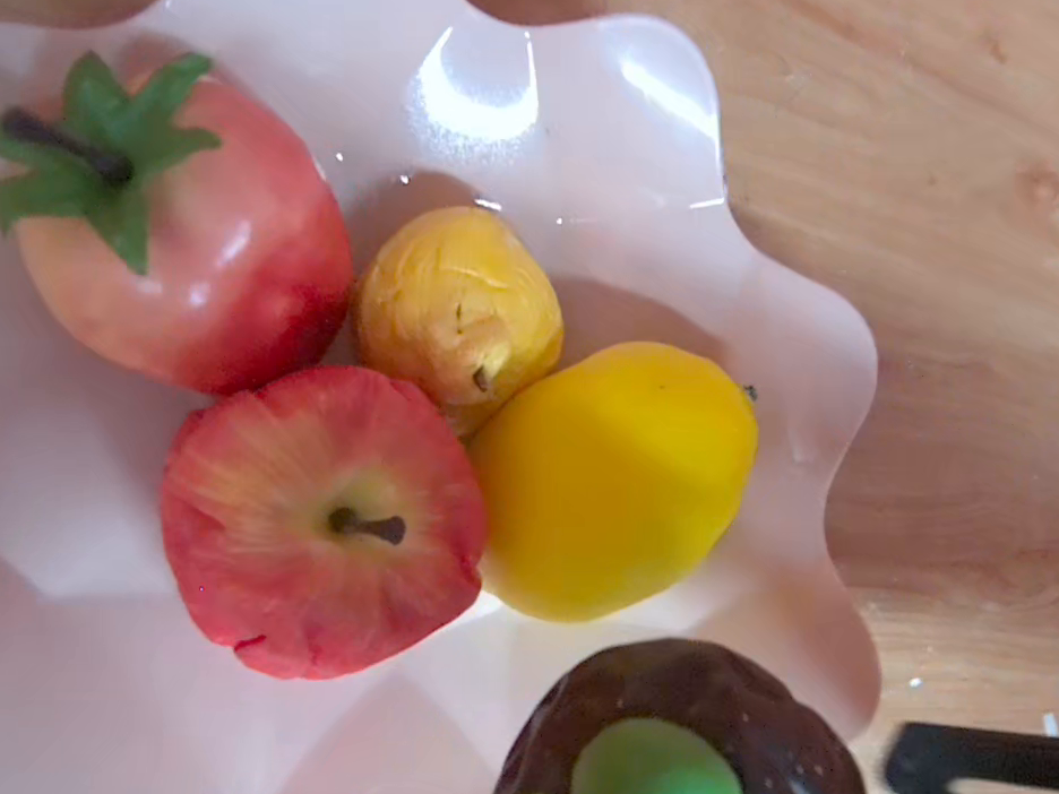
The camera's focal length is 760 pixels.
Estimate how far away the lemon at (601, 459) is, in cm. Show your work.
True size ≈ 5.9 cm
Opposite edges: (559, 371), (664, 591)
Apparent size = √((664 - 559)² + (591 - 371)²) = 244 px
Distance = focal length · true size / apparent size = 760 · 5.9 / 244 = 18.4 cm
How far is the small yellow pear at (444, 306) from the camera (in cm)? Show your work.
True size ≈ 4.7 cm
Opposite edges: (391, 235), (512, 395)
Apparent size = √((512 - 391)² + (395 - 235)²) = 201 px
Distance = focal length · true size / apparent size = 760 · 4.7 / 201 = 17.8 cm
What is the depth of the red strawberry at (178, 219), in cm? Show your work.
True size ≈ 5.6 cm
Opposite edges: (46, 301), (303, 144)
Apparent size = √((303 - 46)² + (301 - 144)²) = 301 px
Distance = focal length · true size / apparent size = 760 · 5.6 / 301 = 14.1 cm
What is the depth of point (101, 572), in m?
0.173
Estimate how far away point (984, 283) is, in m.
0.362
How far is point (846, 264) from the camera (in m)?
0.322
